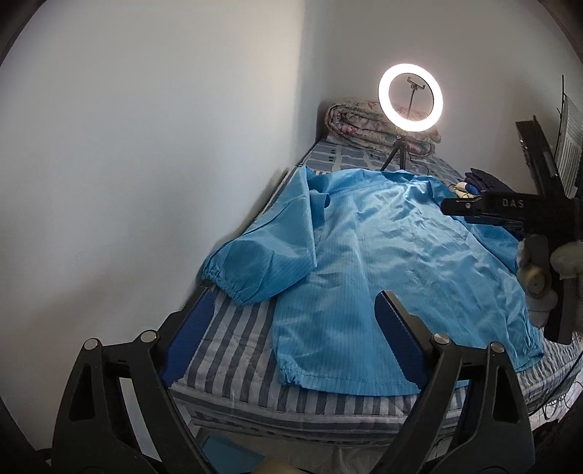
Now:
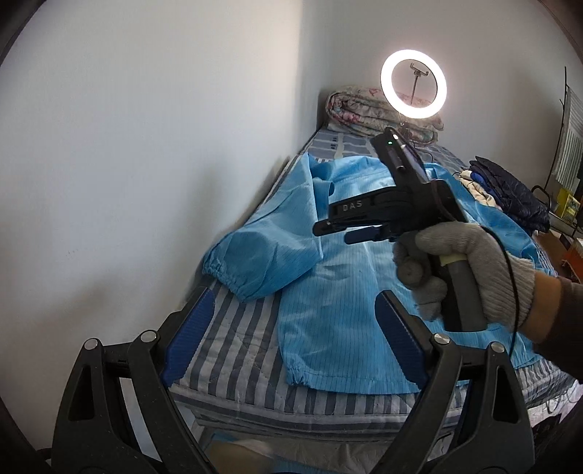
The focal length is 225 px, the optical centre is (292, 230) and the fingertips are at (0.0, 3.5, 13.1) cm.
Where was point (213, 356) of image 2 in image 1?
[211, 355]
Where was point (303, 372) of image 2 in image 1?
[295, 372]
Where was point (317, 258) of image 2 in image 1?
[311, 266]
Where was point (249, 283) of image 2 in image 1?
[246, 288]
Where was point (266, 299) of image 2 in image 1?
[262, 304]
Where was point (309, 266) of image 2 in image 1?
[303, 274]
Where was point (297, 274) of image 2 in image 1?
[291, 281]
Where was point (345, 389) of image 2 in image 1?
[336, 390]
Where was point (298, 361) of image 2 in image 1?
[291, 362]
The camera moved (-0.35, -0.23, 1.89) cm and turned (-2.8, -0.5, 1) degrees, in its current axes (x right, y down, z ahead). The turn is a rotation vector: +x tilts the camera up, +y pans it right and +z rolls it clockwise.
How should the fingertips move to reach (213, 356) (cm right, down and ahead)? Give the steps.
Same point in image 1: (211, 355)
Lens distortion: too large to triangulate
Depth by eye ≈ 22.7 cm
Right of the camera ≈ -9.4 cm
Down from the camera ≈ 15.0 cm
Offset = (right, down, depth) - fingertips = (-9.4, 15.0, 22.7) - (0.0, 3.5, 13.1) = (-9.4, 11.5, 9.6) cm
Between the fingers? no
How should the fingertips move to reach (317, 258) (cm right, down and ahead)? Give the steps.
Same point in image 1: (311, 266)
Lens distortion: small
Without the rotation = (311, 266) rotated by (2.8, 0.5, -1) degrees = (313, 254)
Disparity in x = 313 - 317 = -4 px, too small to triangulate
Depth by eye ≈ 33.7 cm
Right of the camera = (x - centre x) × depth / focal length = (317 - 292) × 33.7 / 225 = 3.7 cm
Down from the camera = (y - centre y) × depth / focal length = (258 - 230) × 33.7 / 225 = 4.2 cm
Offset = (right, down, depth) - fingertips = (3.7, 4.2, 33.7) - (0.0, 3.5, 13.1) = (3.7, 0.7, 20.6) cm
Between the fingers? no
